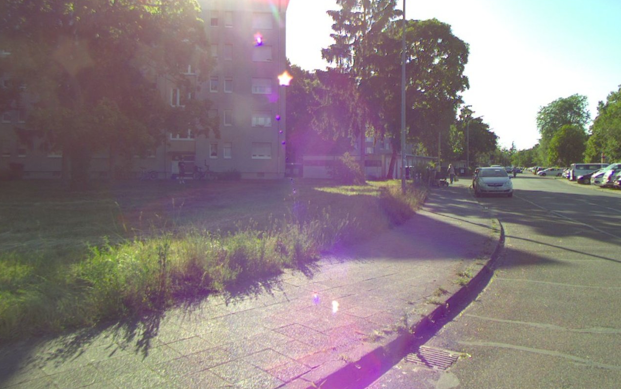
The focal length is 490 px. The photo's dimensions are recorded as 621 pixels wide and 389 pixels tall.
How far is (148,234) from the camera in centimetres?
868

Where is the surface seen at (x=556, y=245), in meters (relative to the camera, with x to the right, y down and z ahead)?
(4.80, 0.93, 9.87)

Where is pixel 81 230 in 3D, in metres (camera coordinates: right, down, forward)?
(-4.27, 0.64, 8.94)

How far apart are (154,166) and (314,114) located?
47.3 ft

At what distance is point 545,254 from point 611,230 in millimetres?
4057

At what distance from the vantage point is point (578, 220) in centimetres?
1421

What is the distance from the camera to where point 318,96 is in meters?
34.7

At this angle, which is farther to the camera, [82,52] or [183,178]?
[183,178]

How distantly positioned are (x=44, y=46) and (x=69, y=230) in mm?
13662

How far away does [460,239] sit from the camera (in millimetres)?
10060

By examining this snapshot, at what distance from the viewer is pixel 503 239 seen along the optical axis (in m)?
10.6

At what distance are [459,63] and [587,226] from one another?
94.1ft

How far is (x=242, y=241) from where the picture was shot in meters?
7.74

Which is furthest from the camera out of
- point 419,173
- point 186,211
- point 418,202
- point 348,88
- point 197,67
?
point 348,88

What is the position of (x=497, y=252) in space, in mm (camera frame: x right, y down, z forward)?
(3284, 962, 8869)

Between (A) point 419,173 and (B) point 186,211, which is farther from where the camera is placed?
(A) point 419,173

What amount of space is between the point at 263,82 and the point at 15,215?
97.6ft

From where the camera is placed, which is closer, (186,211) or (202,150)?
(186,211)

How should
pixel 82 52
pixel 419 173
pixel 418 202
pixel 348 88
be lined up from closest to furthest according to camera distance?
pixel 418 202 < pixel 82 52 < pixel 419 173 < pixel 348 88

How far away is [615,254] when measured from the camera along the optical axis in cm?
891

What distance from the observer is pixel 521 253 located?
919 cm

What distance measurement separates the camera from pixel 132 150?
3927 centimetres

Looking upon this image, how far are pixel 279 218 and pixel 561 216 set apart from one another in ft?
30.5
